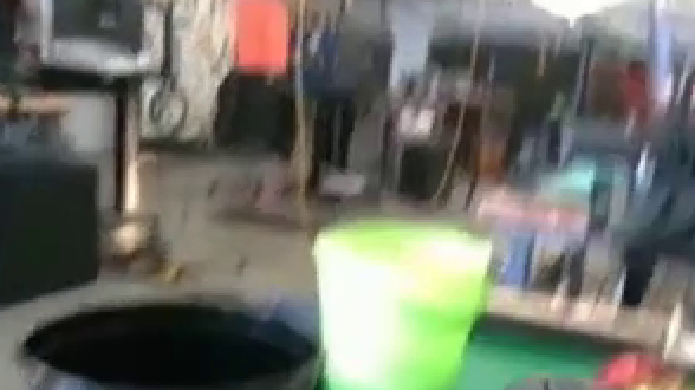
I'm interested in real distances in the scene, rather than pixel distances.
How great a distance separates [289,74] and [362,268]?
4.88 meters

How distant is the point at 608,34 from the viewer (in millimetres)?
4233

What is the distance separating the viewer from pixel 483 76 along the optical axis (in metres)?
4.84

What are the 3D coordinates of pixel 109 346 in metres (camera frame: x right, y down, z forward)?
(-0.127, 0.084, 0.438)

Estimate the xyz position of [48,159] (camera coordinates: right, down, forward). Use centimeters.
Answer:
(-131.6, -14.4, 374.8)

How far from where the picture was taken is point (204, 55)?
538.6 cm

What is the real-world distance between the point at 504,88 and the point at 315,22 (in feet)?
4.38

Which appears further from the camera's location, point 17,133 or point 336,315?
point 17,133

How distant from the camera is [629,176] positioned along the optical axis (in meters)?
0.62

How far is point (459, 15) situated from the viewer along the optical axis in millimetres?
4910

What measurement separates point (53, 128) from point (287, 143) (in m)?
1.63

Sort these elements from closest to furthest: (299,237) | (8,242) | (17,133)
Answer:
(8,242)
(17,133)
(299,237)

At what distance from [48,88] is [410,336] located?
13.329 feet

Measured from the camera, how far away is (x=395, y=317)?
0.58 metres

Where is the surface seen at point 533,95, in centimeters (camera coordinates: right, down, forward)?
(114.1, -60.9, 466.5)

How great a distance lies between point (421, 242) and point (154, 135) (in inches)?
192.90

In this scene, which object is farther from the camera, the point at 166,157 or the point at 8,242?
the point at 166,157

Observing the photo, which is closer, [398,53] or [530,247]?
[530,247]

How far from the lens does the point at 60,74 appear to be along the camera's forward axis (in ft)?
14.54

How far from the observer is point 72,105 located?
4.21m

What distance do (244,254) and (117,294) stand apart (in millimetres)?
973

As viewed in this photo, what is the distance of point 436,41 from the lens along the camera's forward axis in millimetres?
4967

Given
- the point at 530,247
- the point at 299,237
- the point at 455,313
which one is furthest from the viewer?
the point at 299,237
